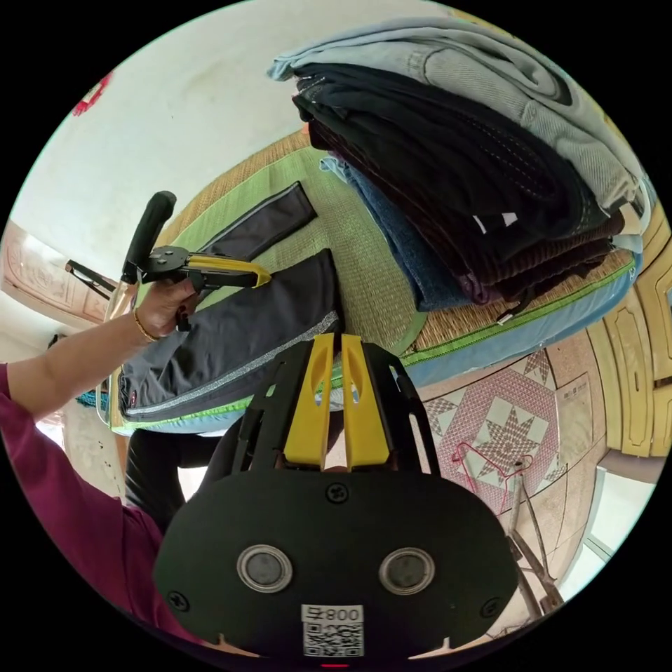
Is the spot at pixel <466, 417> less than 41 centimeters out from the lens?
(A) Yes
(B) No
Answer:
(B)
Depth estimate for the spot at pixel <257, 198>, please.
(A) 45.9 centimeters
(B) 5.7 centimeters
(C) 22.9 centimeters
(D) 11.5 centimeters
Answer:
(A)
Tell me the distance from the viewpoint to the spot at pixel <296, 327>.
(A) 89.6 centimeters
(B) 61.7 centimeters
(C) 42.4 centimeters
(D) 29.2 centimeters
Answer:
(D)
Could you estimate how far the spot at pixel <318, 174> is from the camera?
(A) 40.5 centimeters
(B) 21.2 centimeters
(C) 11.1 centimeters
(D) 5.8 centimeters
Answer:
(A)
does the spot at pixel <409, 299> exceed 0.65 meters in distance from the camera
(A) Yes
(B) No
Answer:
(B)
